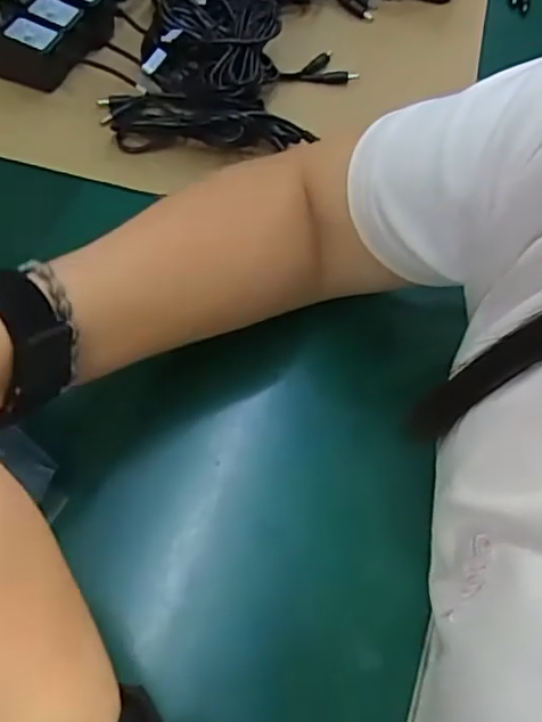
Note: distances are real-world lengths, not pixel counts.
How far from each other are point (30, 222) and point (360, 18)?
313 millimetres

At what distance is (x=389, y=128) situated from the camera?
305mm

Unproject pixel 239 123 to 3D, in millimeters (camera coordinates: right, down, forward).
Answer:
(-21, -157, 434)

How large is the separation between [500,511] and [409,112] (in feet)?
0.58

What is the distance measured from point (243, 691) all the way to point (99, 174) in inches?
12.27

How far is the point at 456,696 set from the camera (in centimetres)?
24.1

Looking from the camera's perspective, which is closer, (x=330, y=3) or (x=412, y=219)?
(x=412, y=219)

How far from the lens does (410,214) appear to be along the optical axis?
28.8 centimetres

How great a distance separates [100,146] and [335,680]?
350mm

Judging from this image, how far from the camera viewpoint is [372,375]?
39.6 centimetres

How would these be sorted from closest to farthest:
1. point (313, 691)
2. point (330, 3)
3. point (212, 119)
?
point (313, 691) → point (212, 119) → point (330, 3)

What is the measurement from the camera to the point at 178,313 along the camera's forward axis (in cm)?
30.5

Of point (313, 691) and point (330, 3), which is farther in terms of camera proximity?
point (330, 3)

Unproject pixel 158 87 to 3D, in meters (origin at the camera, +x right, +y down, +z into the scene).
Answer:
(-0.078, -0.191, 0.455)

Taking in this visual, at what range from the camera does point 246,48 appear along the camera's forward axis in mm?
445

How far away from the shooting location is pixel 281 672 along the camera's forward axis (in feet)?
1.06

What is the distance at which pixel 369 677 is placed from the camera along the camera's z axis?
322 mm

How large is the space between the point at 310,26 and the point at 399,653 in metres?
0.45

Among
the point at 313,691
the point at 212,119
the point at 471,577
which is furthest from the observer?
the point at 212,119

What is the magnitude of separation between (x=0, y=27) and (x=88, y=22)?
0.06m

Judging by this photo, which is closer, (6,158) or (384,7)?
(6,158)

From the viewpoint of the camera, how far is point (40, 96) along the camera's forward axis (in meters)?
0.47

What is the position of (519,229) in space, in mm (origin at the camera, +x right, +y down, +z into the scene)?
(93, -50, 253)
